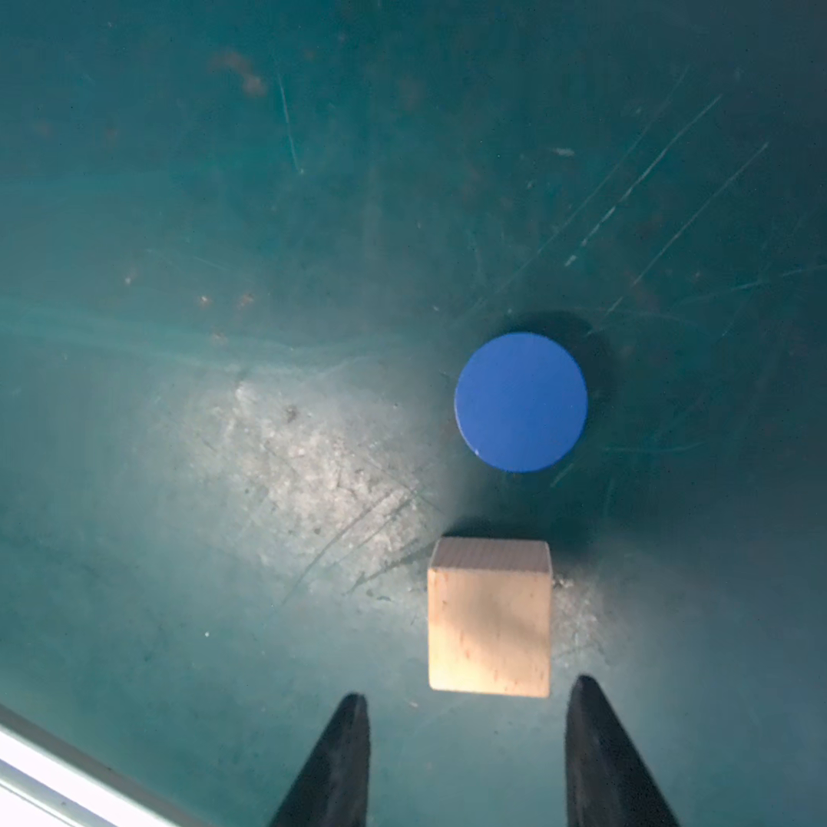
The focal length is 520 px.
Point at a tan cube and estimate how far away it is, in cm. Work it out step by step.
Position in the image: (489, 618)
Endpoints: (428, 615), (551, 618)
Size in pixels = sqrt((551 - 428)**2 + (618 - 615)**2) = 123 px
True size ~ 2.9 cm
Depth = focal length * true size / size in pixels = 520 * 2.9 / 123 = 12.3 cm
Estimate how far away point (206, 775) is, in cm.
16.3
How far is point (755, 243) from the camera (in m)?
0.119
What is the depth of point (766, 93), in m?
0.114
